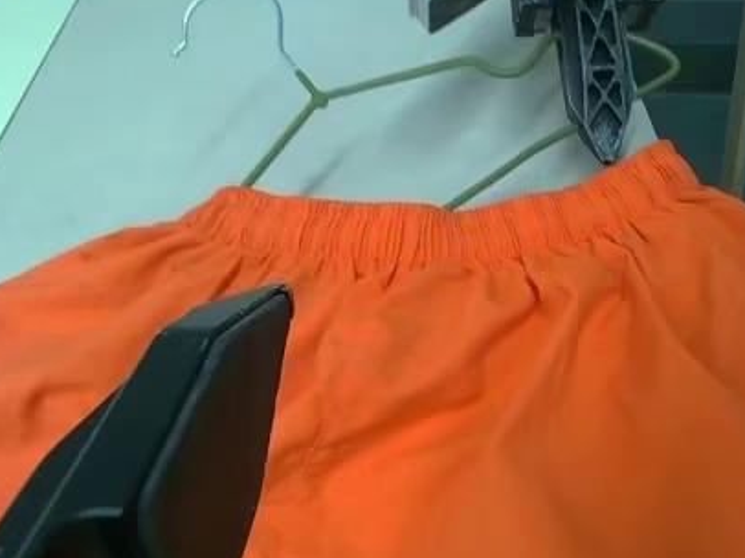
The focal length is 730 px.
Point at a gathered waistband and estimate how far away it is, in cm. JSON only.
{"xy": [369, 235], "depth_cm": 32.3}
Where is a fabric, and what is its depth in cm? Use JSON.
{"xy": [536, 456], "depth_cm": 25.1}
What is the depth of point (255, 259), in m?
0.324
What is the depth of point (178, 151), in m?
0.424
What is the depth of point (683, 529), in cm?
22.9
